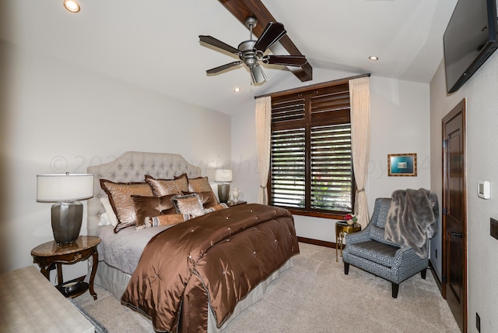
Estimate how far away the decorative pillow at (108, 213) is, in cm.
289.3
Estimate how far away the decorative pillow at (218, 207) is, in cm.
337.8
